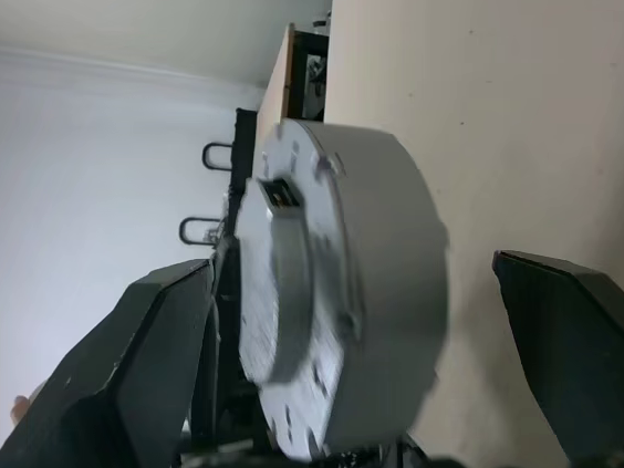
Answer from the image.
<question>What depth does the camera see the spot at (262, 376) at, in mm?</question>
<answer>The spot at (262, 376) appears at a camera distance of 115 millimeters.</answer>
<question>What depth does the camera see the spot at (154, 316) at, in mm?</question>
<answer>The spot at (154, 316) appears at a camera distance of 68 millimeters.</answer>
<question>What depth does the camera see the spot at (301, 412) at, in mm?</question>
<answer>The spot at (301, 412) appears at a camera distance of 112 millimeters.</answer>
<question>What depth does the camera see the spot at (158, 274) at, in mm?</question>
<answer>The spot at (158, 274) appears at a camera distance of 82 millimeters.</answer>
